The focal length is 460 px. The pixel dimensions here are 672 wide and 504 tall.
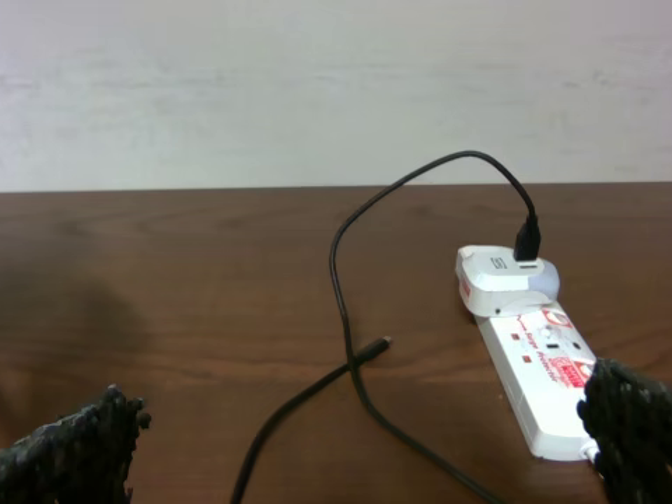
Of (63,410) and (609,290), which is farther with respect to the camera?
(609,290)

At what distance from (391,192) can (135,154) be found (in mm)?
339

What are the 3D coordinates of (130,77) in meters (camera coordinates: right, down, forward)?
(-0.247, -0.210, 0.547)

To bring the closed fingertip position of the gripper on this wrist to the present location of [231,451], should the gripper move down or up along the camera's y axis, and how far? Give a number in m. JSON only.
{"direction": "down", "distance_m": 0.086}

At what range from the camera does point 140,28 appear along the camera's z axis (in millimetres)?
519

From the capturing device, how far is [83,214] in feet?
1.811

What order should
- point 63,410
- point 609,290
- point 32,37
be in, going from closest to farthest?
point 63,410 < point 609,290 < point 32,37

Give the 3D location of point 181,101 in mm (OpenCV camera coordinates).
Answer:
(-190, -186, 560)

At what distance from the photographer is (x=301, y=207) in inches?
22.03

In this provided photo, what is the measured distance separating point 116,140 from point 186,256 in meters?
0.233

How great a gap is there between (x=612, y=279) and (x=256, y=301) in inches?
12.87

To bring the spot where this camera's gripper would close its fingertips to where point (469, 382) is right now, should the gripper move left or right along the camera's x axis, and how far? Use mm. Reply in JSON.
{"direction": "right", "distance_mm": 93}

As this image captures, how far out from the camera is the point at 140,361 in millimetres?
340

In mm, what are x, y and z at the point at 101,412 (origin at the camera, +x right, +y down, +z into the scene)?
(-44, 30, 85)

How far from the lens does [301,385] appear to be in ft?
1.041

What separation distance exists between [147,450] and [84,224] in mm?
346

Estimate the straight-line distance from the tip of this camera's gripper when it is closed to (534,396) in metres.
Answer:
0.219

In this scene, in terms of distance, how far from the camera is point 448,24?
1.670ft

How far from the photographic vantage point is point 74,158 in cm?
60.1

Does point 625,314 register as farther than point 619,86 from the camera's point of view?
No

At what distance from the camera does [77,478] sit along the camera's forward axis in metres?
0.079

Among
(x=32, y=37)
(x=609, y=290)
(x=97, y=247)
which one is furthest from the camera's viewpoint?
(x=32, y=37)

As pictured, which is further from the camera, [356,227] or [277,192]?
[277,192]

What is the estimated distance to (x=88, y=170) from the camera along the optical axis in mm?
609

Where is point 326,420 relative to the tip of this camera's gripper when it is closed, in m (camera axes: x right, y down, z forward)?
(-0.007, 0.074, 0.196)

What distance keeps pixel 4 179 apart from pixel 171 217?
27.3 centimetres

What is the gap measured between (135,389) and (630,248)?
1.566ft
